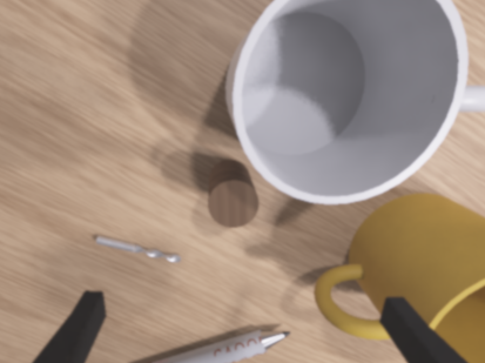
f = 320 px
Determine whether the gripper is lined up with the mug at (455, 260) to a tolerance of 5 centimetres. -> No
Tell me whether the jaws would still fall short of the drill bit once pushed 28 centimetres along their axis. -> No
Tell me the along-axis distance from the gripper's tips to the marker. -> 11.1 centimetres
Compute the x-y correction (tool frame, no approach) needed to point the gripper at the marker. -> Left by 1.3 centimetres; down by 13.8 centimetres
